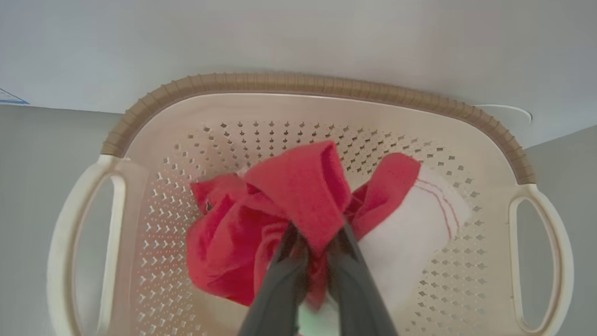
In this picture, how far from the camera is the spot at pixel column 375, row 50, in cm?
19.7 cm
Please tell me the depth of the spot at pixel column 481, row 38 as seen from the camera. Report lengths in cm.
17.9 cm
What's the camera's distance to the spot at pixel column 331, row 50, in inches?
7.8 in
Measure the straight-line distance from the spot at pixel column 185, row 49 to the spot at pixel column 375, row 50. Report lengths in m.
0.130 m
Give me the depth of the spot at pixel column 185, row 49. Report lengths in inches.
8.0 in
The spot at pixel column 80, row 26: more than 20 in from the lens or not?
no
